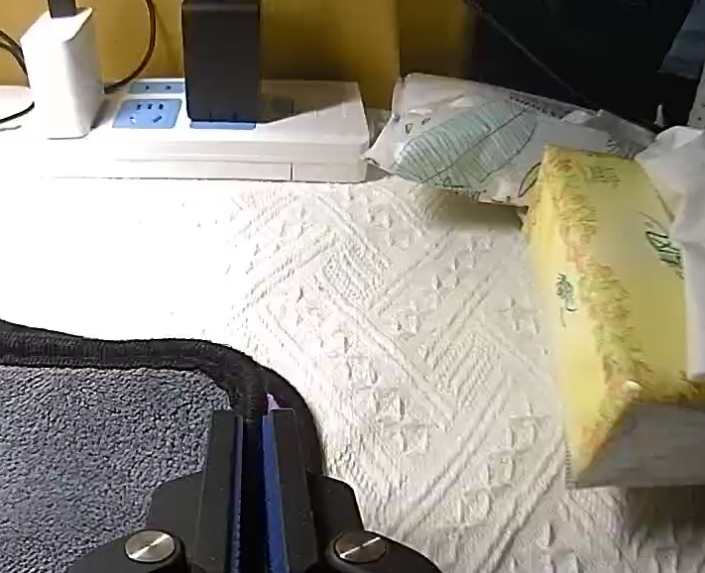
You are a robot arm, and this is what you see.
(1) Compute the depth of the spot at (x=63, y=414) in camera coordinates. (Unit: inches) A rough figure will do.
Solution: 7 inches
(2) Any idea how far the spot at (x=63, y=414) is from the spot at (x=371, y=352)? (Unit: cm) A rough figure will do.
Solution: 12 centimetres
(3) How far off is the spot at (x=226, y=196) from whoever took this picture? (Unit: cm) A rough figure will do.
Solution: 30 centimetres
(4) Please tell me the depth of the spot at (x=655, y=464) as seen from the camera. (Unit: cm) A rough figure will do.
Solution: 17 centimetres
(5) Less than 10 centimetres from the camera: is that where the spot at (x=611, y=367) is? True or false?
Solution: False
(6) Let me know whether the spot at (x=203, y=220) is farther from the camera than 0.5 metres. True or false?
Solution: False
